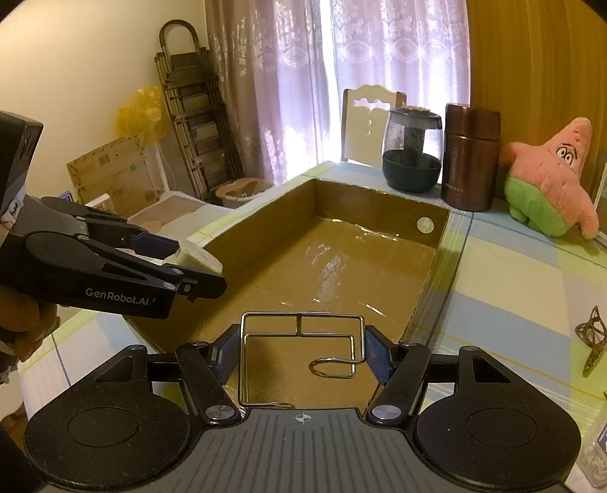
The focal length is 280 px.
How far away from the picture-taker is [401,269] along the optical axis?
33.5 centimetres

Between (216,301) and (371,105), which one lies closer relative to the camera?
(216,301)

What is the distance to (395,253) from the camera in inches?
14.31

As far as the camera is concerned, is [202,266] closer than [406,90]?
Yes

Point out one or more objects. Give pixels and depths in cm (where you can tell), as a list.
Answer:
- white adapter (201,258): 20.5 cm
- bent wire rack (299,332)
- open brown cardboard box (262,224): 35.6 cm

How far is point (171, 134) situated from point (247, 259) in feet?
6.058

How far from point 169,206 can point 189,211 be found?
0.613ft

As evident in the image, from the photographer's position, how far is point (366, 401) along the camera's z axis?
20.5 cm

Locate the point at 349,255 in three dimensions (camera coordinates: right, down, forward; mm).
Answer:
(62, -9, 369)

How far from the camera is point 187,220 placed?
1.115m

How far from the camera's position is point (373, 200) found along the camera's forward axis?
0.391 m

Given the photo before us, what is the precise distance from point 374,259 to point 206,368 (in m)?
0.307

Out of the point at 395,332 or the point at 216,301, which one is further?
the point at 216,301

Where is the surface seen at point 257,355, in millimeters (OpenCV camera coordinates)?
(-41, 87, 252)

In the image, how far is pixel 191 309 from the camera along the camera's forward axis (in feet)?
0.933

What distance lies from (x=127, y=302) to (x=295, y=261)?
0.259 metres

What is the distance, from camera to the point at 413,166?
1.625 ft

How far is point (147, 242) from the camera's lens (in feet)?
0.666
